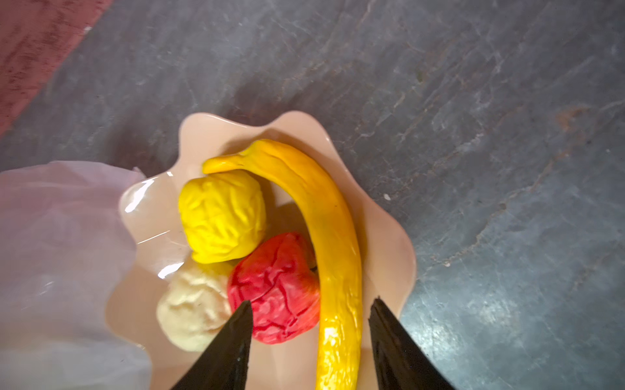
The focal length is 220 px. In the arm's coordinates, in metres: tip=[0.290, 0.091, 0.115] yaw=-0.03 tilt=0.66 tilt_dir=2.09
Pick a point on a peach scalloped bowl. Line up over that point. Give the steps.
Peach scalloped bowl: at (283, 367)
Going straight down, the gripper lands at: (328, 288)
Offset right in the picture ≈ -0.057 m
Offset up in the picture ≈ -0.085 m
Picture right, in the arm's axes = (cos(yaw), sin(yaw)) = (cos(-0.03), sin(-0.03)) = (1.000, -0.030)
Picture up, in the arm's axes = (-sin(yaw), cos(yaw)) = (0.030, 1.000)
Move = offset right × picture right + offset up × picture up = -0.057 × (1.000, -0.030) + (-0.085) × (0.030, 1.000) = (-0.060, -0.083) m
New position = tip + move = (0.290, 0.091) + (-0.060, -0.083) = (0.230, 0.008) m
Length of the move = √((-0.060)² + (-0.083)²) = 0.102 m
Already lined up (within 0.02 m)? 0.102 ≥ 0.02, so no
